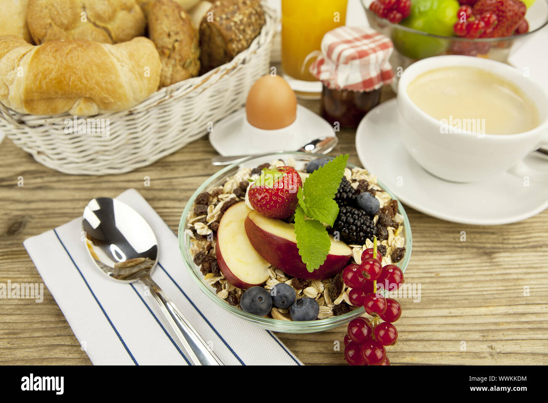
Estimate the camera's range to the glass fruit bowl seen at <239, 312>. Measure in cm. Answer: 29.8 cm
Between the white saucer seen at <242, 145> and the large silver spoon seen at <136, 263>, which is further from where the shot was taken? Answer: the white saucer
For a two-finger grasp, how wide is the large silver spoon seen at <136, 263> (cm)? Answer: 3.6 cm
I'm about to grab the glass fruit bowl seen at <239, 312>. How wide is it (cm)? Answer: 11.9 cm
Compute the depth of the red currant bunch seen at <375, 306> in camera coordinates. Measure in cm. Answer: 28.2 cm
